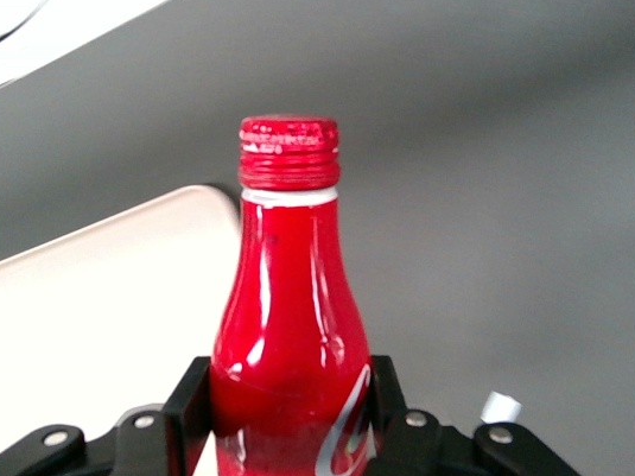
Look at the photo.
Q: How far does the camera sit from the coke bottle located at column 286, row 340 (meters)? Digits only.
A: 0.122
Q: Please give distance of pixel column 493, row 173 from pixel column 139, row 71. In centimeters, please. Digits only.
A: 31.7
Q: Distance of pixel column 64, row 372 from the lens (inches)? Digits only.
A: 18.2
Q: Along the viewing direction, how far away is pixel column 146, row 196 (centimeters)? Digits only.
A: 41.9
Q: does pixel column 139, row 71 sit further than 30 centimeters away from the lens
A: yep
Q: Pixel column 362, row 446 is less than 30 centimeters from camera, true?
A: yep
